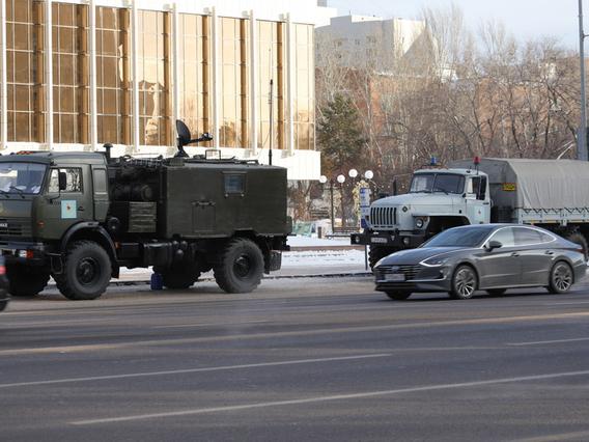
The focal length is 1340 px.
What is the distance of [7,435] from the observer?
9357 mm

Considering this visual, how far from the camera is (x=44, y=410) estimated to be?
415 inches

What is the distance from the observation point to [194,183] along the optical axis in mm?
28965

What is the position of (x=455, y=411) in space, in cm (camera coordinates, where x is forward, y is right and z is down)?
(1029, 124, 146)

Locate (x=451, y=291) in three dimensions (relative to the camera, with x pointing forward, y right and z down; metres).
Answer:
(24.62, 2.89, 1.29)

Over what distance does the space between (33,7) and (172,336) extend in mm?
59266

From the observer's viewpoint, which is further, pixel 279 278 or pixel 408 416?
pixel 279 278

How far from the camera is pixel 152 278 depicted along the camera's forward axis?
30908mm

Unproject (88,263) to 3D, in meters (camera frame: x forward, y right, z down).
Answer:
(26.78, -4.12, 0.84)

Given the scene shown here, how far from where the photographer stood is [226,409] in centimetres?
1047

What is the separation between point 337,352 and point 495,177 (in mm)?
22295

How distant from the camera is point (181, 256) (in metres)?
28.6

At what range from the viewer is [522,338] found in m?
16.4

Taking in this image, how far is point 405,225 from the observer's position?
33246mm

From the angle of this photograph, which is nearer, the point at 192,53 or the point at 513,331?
the point at 513,331

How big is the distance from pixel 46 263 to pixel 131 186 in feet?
10.1

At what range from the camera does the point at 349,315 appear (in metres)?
20.9

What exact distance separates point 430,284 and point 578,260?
13.5ft

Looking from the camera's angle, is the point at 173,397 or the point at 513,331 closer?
the point at 173,397

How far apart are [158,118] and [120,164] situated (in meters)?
49.9

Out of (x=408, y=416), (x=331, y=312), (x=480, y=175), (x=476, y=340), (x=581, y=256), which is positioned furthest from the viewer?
(x=480, y=175)

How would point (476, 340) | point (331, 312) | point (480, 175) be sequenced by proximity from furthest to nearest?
point (480, 175) → point (331, 312) → point (476, 340)

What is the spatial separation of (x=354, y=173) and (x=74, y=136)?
1631 centimetres
